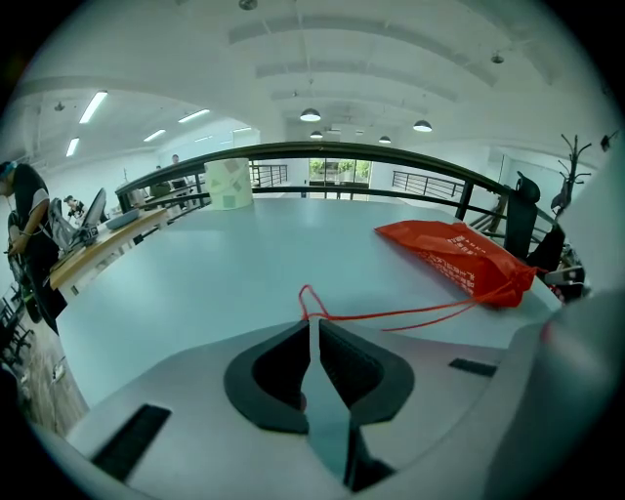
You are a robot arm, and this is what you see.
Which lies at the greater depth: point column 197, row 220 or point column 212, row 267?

point column 197, row 220

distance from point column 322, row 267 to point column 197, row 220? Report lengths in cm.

approximately 46.0 centimetres

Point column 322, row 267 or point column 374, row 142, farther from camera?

point column 374, row 142

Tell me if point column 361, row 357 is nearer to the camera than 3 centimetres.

no

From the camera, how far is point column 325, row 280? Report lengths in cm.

approximately 19.9 centimetres

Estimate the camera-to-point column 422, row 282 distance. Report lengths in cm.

approximately 18.9 centimetres

